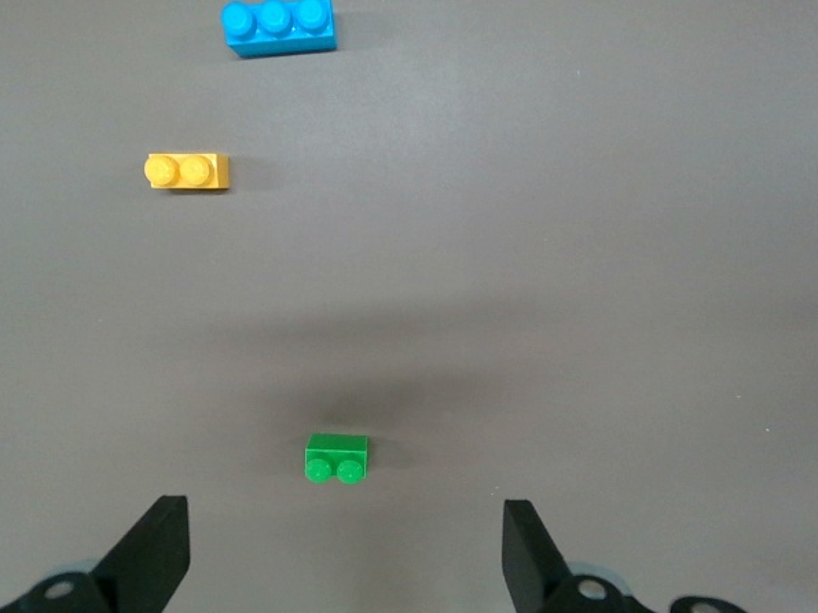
How far past the fingertips, in the pointing direction, is the green two-stud brick at (337, 458)? Report lengths in cm.
36.5

How far is the yellow block beyond where the jaws currently end, along the gripper axis? Report lengths in cm.
32.4

If you want to line up with the blue three-stud brick at (279, 25), is it a left or a right move?
left

gripper has to go right for the yellow block? (yes/no)
No

